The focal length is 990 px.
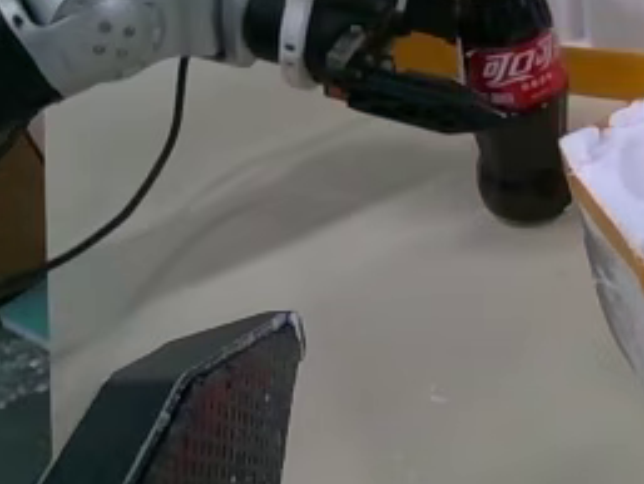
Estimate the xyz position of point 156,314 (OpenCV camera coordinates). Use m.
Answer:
(-0.083, 0.038, 0.535)

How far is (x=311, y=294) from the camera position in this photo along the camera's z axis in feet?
1.687

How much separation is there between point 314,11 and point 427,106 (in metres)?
0.067

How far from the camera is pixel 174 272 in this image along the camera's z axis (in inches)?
22.09

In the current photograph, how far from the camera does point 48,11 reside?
0.474 m

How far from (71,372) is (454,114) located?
0.751ft

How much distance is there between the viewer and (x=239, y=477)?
0.083 meters

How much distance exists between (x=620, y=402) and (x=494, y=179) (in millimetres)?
139

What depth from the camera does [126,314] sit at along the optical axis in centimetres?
54.1

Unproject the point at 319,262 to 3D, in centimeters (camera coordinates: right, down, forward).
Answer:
(0.1, 1.1, 53.3)

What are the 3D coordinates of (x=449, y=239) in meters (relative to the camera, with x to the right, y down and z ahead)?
(0.069, -0.002, 0.521)

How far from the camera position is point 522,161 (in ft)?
1.577

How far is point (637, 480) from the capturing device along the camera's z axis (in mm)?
377

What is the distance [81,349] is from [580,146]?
278mm

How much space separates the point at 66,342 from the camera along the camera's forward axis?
21.16 inches

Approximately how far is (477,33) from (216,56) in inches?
5.36

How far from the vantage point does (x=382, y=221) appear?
54.8 cm
